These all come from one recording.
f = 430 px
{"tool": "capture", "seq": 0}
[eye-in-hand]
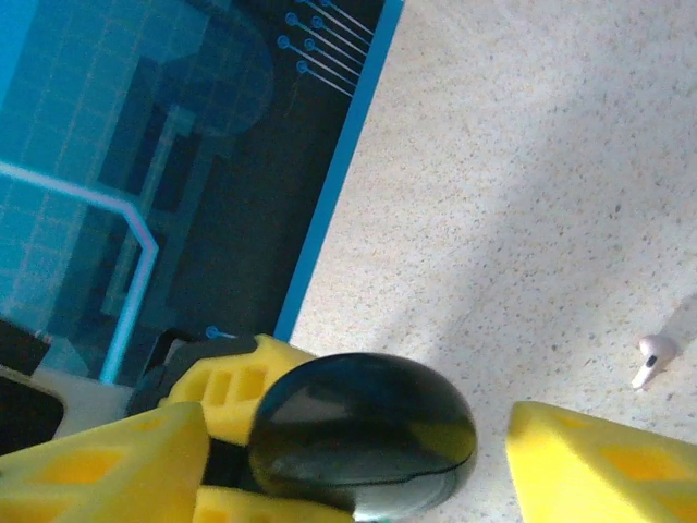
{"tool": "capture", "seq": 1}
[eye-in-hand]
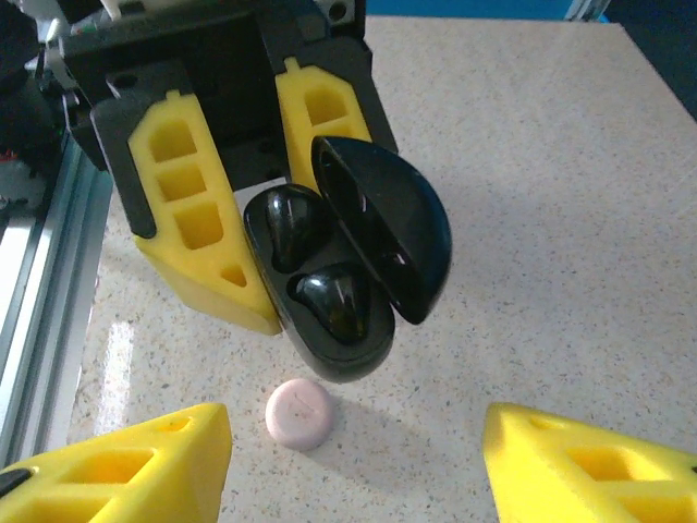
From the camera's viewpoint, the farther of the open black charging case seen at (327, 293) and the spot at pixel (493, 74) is the spot at pixel (493, 74).
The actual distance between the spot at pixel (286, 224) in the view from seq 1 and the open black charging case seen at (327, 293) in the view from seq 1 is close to 0.019 m.
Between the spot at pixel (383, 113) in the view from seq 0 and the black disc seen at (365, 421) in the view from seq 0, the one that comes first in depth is the black disc seen at (365, 421) in the view from seq 0.
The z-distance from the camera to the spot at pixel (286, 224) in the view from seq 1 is 0.094 m.
